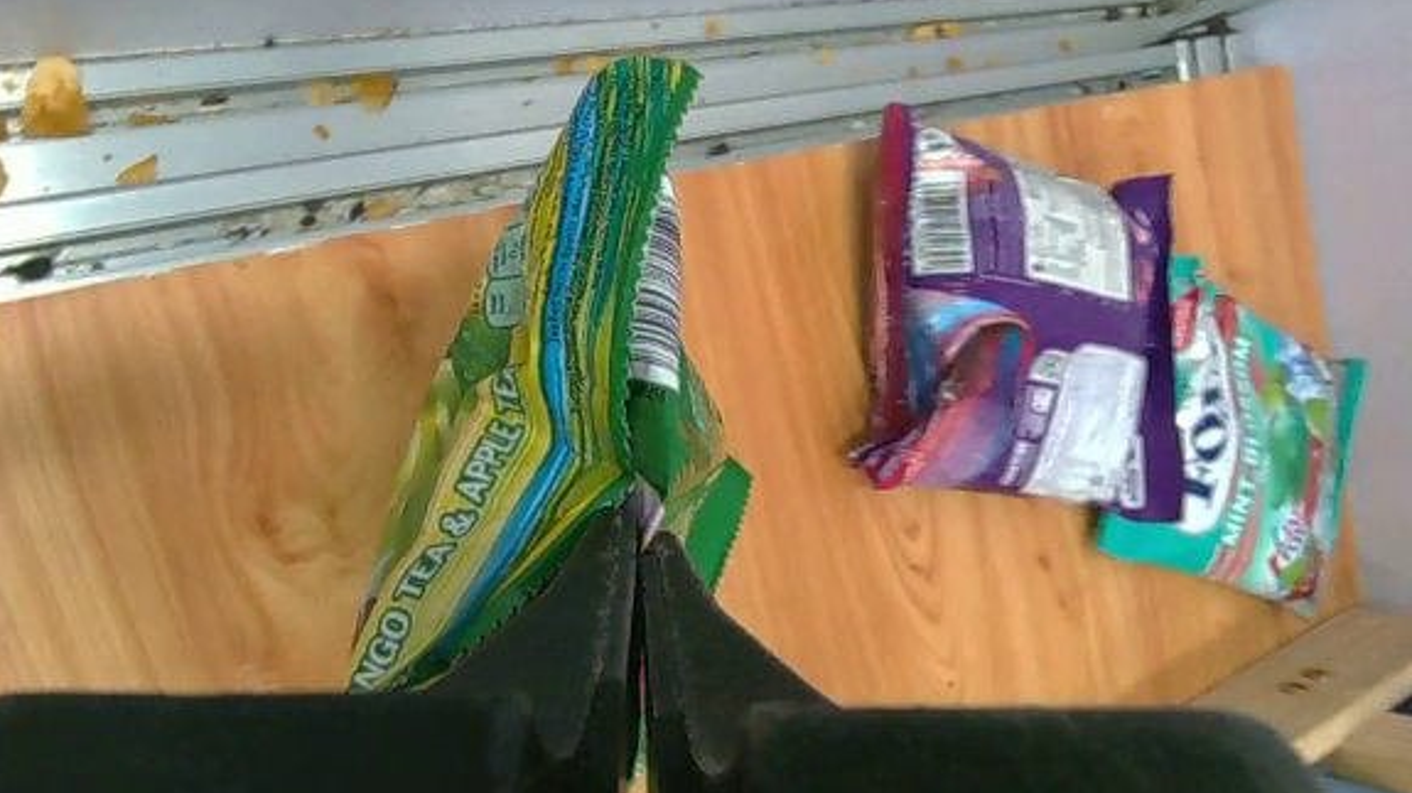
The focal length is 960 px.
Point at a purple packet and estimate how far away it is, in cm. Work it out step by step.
Location: (1022, 278)
Endpoints: (1015, 491), (1045, 173)
Span in the image = sqrt((1045 - 1015)**2 + (491 - 173)**2) = 319 px
True span ~ 11.0 cm
Depth = focal length * true span / span in the image = 960 * 11.0 / 319 = 33.1 cm
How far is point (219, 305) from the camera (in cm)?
22.6
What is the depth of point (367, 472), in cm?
24.4
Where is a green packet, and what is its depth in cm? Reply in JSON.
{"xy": [1268, 408], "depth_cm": 43.5}
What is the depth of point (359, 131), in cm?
29.0
